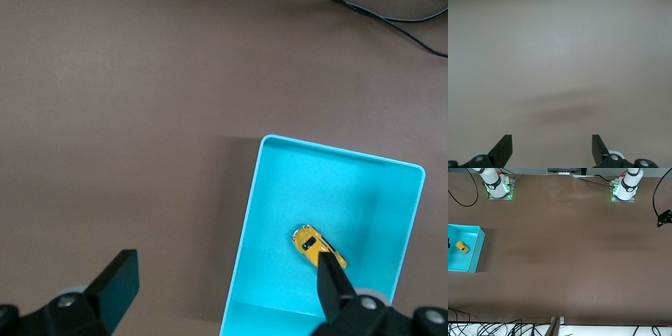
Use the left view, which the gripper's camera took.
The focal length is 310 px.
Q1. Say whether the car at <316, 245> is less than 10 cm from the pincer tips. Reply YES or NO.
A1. NO

